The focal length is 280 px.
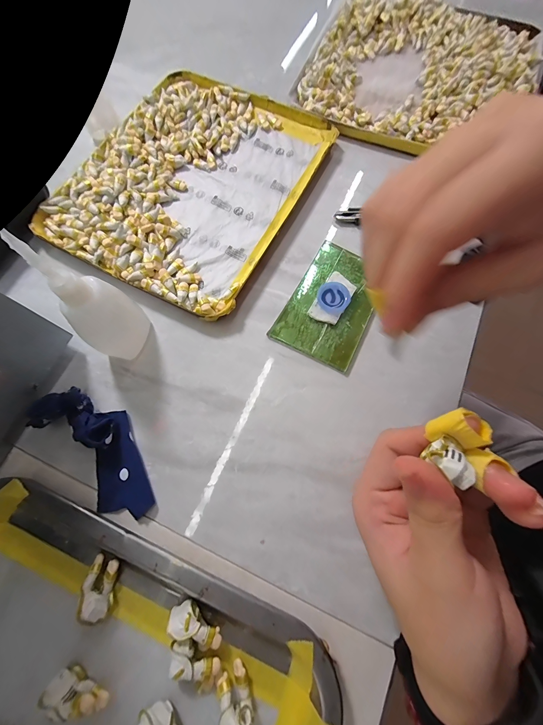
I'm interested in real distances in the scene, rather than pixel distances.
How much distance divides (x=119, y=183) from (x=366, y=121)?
251 mm

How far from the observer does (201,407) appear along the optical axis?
216mm

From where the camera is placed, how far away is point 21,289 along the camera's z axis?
24.1cm

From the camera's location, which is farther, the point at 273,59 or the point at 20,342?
the point at 273,59

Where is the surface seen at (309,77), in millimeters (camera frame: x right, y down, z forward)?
(41, -304, 300)

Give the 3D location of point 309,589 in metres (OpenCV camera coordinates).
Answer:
(0.024, 0.147, 0.182)

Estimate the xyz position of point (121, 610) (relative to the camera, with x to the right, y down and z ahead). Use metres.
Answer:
(-0.094, 0.155, 0.176)

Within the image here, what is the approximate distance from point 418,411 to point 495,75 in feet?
1.196

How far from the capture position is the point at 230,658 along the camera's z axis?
0.170 meters

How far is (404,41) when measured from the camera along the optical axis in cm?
32.7

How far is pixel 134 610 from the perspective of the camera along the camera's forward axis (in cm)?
17.6

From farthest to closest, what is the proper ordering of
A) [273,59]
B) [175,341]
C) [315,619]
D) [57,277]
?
[273,59] > [175,341] > [315,619] > [57,277]

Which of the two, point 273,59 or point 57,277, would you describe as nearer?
point 57,277

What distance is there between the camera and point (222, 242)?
0.256 meters

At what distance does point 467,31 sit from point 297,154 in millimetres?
254

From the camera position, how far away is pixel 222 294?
23.7 cm

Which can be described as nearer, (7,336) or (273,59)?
(7,336)

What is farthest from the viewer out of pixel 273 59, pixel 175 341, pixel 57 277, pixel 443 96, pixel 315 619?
pixel 273 59

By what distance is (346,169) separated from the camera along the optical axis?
28.2 cm

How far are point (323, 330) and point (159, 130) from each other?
269 mm

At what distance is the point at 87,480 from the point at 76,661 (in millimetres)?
100

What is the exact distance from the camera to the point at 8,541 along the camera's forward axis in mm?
186

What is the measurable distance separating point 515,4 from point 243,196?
1.535ft
